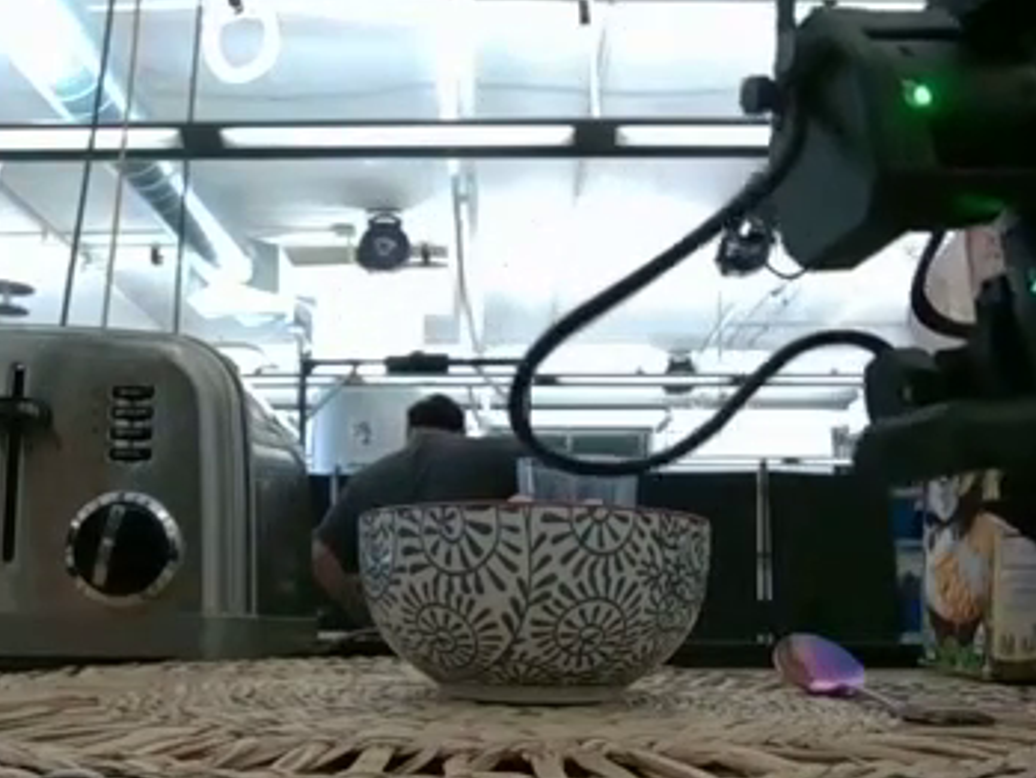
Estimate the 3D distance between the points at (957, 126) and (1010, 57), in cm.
3.1
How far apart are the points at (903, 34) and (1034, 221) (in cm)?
7.2
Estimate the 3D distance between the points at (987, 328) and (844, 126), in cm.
10.0
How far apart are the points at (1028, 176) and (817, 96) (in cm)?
7.6
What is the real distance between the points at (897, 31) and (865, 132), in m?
0.054
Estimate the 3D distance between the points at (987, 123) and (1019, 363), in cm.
8.3
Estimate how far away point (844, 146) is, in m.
0.284
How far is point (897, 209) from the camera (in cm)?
29.5
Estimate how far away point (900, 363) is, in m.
0.356
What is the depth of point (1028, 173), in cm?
31.1
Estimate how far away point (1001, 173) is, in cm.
29.2
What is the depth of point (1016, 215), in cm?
31.7
